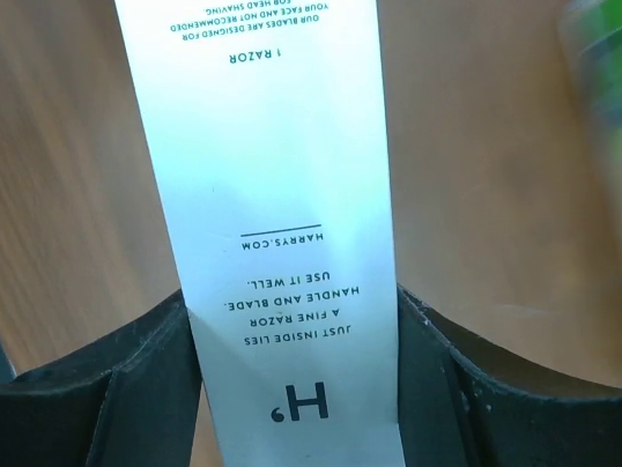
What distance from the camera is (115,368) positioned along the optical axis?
7.7 centimetres

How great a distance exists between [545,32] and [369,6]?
27.6 cm

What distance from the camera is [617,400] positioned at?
4.4 centimetres

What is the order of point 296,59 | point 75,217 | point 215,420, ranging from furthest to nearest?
1. point 75,217
2. point 215,420
3. point 296,59

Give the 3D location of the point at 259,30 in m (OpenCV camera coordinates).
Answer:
(-0.011, -0.043, 0.096)

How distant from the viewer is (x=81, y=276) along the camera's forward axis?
30.6 cm

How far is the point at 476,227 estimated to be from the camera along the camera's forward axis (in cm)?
31.8

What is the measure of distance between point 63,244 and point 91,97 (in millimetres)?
101

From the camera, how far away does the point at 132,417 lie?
0.076 meters

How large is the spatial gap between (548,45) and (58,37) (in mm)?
331

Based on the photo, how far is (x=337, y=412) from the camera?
121mm

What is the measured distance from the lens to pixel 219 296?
0.368ft

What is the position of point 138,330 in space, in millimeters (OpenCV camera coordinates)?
(-38, 21, 99)

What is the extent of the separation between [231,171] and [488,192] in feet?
0.842

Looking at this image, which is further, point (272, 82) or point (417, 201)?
point (417, 201)

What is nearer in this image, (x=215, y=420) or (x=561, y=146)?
(x=215, y=420)

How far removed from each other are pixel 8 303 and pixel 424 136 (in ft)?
1.007

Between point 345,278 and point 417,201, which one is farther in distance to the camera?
point 417,201

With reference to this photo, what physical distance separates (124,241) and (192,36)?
0.238m

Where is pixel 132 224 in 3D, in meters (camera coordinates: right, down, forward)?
(-0.121, -0.006, 0.306)

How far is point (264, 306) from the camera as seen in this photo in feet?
0.369

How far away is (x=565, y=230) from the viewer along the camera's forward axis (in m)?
0.322

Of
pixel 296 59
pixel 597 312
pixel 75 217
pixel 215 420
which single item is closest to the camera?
pixel 296 59
